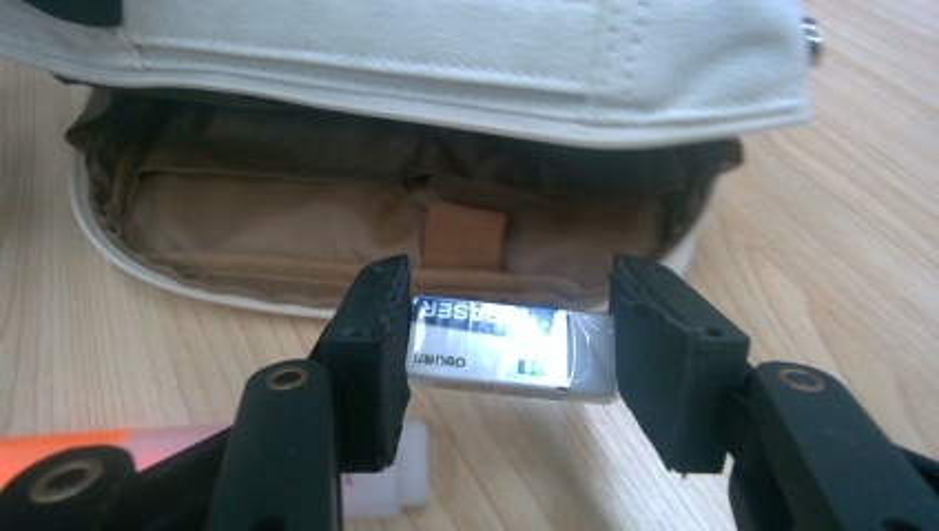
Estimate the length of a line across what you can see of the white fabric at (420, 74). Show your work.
True size ≈ 17.9 cm
Endpoints: (58, 74), (805, 74)
Size in pixels = 805 − 58 = 747 px
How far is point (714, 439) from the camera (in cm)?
7.1
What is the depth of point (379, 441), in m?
0.071
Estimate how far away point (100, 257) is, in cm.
18.1
